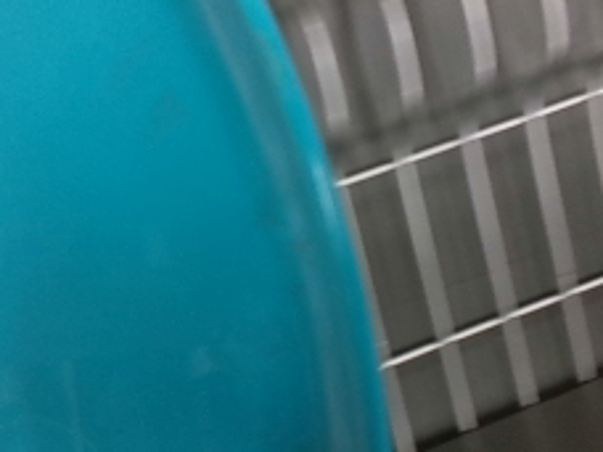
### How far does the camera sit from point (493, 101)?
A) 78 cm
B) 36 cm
B

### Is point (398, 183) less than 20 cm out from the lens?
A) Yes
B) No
B

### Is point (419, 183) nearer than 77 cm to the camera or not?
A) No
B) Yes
B

